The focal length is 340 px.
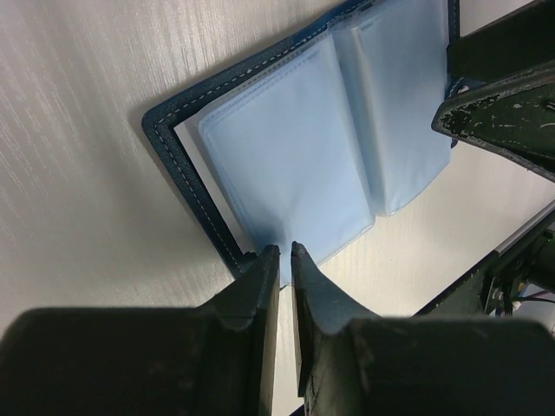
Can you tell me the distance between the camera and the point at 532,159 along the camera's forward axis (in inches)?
4.83

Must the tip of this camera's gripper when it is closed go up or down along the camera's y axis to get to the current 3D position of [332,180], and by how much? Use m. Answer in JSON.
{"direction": "up", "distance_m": 0.031}

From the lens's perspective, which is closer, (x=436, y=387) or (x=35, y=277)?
(x=436, y=387)

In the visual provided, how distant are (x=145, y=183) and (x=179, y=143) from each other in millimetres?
18

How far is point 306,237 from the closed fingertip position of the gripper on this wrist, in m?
0.012

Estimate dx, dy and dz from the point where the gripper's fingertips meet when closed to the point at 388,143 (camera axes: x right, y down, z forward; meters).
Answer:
(0.048, -0.049, 0.006)

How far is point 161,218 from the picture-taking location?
0.383 feet

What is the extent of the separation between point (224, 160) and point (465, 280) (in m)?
0.296

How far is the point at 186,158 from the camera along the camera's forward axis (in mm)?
108

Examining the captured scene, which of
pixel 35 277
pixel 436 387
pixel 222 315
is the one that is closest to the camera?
pixel 436 387

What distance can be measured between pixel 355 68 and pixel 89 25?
9.0cm

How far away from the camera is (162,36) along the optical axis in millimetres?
96

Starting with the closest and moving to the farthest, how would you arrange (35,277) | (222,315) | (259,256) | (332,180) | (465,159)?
(222,315), (35,277), (259,256), (332,180), (465,159)

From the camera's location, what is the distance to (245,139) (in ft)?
0.372

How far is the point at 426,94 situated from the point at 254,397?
0.150m

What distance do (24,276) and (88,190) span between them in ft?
0.103

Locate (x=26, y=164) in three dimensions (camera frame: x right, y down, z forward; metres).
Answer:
(-0.067, -0.012, 0.088)

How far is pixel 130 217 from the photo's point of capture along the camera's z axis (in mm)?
110

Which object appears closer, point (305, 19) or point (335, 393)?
point (335, 393)

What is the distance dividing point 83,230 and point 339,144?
0.324ft

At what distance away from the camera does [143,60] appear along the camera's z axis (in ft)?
0.312

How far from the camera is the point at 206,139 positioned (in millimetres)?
105

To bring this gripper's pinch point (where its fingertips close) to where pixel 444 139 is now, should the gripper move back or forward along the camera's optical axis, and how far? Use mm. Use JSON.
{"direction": "forward", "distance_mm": 35}

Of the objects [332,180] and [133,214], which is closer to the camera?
[133,214]

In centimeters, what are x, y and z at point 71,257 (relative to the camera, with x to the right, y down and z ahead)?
(-6.5, 1.5, 10.4)

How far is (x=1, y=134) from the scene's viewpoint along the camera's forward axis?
8.3 cm

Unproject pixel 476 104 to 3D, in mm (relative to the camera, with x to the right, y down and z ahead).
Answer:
(70, -37, 120)
